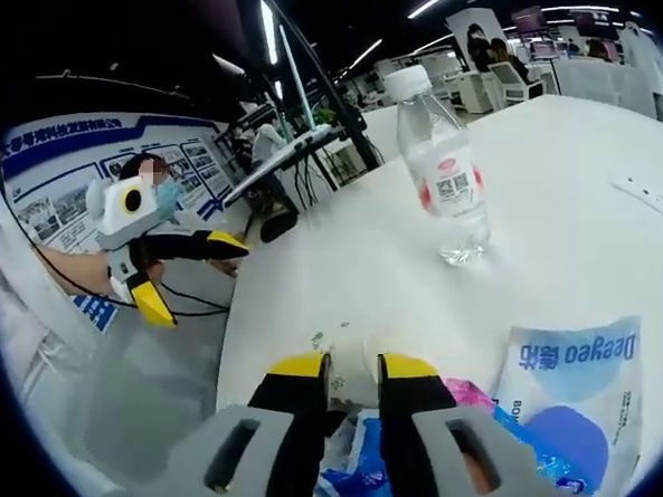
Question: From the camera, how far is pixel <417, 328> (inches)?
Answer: Around 7.0 in.

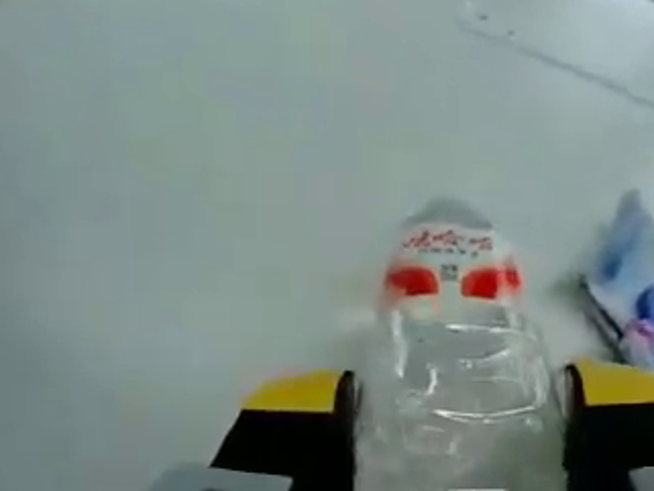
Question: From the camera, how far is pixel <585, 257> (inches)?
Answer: Around 9.7 in.

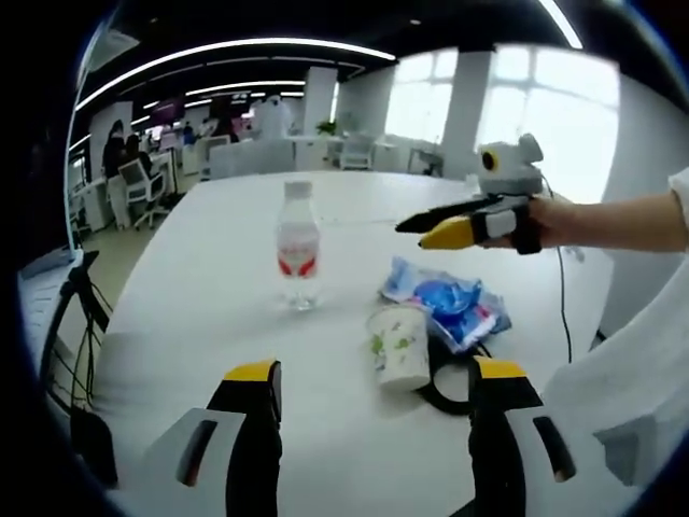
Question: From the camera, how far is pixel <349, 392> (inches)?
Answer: Around 8.7 in.

